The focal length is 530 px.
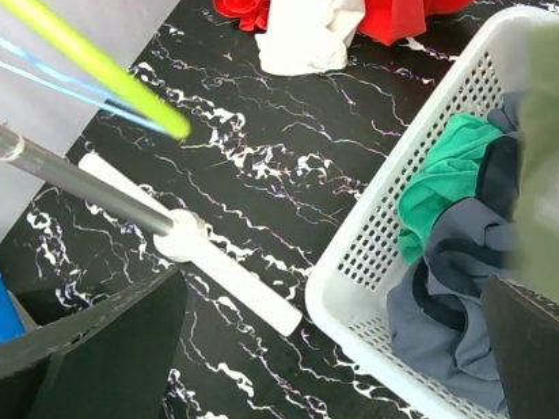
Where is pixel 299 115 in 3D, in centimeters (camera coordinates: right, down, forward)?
(2.5, -11.3, 64.3)

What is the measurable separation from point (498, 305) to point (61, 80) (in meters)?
0.69

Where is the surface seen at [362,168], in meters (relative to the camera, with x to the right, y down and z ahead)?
(0.095, -0.046, 0.592)

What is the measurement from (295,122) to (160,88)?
212mm

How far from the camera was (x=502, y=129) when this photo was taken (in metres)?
0.48

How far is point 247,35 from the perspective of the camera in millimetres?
710

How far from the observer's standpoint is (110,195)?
1.702 ft

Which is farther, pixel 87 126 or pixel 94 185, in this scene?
pixel 87 126

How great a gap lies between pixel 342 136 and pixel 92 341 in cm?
53.6

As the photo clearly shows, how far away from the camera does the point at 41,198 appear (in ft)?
2.50

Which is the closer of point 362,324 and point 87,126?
point 362,324

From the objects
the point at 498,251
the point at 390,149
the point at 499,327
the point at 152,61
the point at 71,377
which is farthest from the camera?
the point at 152,61

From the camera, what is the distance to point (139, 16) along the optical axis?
0.74m

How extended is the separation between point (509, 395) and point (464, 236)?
300mm

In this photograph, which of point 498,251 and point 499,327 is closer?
point 499,327

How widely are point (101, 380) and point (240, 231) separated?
0.53 meters

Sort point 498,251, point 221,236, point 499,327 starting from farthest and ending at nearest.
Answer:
point 221,236 > point 498,251 > point 499,327

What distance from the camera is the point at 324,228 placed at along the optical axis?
588mm

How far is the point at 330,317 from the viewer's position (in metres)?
0.45

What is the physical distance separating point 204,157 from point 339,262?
280mm

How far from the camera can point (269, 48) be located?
0.66 m

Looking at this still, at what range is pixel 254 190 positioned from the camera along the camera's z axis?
0.64 metres

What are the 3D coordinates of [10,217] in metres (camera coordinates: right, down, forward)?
(-0.362, 0.011, 0.758)
